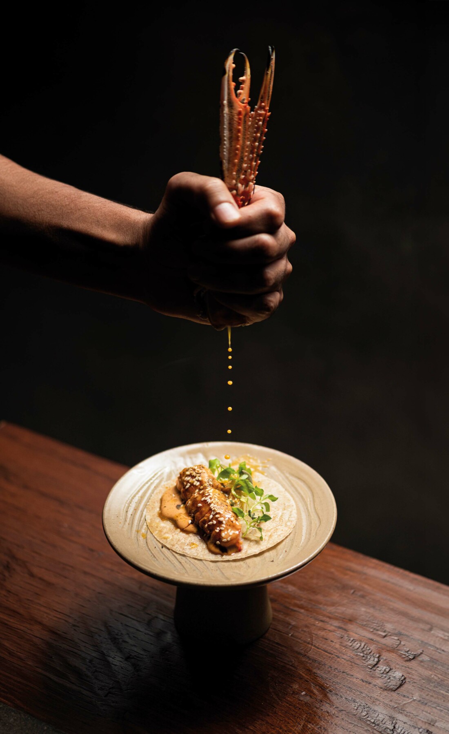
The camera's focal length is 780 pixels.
<question>Checking: how far is the spiky crab leg at (243, 128) from the cream colored plate at (231, 571) (cm)? Return JSON.</question>
<answer>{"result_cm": 30.0}</answer>
<question>What distance separates the tortilla from the camera (cm)? Return JSON.</question>
<answer>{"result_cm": 56.8}</answer>
<question>What is the depth value of the battered seafood piece (cm)? Return JSON.</question>
<answer>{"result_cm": 57.6}</answer>
<question>Does the gap between the lens and the cream colored plate at (231, 571) exceed 120 cm? Return JSON.</question>
<answer>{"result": false}</answer>
<question>Which is farther out, the spiky crab leg at (243, 128) or the spot at (356, 607)? Return JSON.</question>
<answer>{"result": "spot at (356, 607)"}</answer>
<question>How far does the camera sit from the spot at (249, 248) (cm)? Return JSON.</question>
<answer>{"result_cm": 53.5}</answer>
